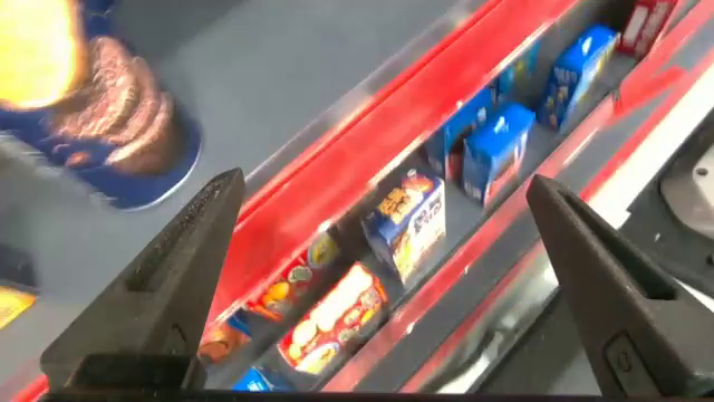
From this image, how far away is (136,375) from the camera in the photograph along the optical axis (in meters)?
0.064

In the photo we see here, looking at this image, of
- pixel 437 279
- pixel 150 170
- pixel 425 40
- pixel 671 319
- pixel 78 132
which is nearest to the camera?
pixel 671 319

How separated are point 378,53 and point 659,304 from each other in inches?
6.77

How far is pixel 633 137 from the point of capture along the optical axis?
591 mm

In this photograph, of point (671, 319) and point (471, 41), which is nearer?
point (671, 319)

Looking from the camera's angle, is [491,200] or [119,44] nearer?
[119,44]

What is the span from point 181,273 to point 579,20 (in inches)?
34.06

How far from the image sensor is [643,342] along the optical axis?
0.074m

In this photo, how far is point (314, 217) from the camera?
7.76 inches

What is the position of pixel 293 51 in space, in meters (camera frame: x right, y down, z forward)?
(-0.037, -0.091, 0.215)

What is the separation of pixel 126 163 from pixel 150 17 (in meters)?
0.161

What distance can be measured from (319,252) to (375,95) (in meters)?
0.366

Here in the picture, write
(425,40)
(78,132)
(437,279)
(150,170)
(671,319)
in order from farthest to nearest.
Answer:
(437,279) > (425,40) > (150,170) > (78,132) > (671,319)

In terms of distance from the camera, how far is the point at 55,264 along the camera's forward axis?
17.2 cm

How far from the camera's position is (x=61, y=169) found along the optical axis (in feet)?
0.483

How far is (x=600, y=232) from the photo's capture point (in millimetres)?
96

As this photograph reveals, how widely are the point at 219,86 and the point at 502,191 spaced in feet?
1.623

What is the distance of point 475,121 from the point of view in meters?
0.533

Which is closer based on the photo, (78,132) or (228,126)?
(78,132)

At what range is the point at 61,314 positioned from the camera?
159 millimetres

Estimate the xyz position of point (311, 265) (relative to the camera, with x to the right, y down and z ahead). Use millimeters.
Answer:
(-66, 86, 531)

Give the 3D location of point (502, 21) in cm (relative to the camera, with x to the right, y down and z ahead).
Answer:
(9.0, -11.3, 22.3)

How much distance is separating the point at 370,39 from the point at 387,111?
4.5 centimetres
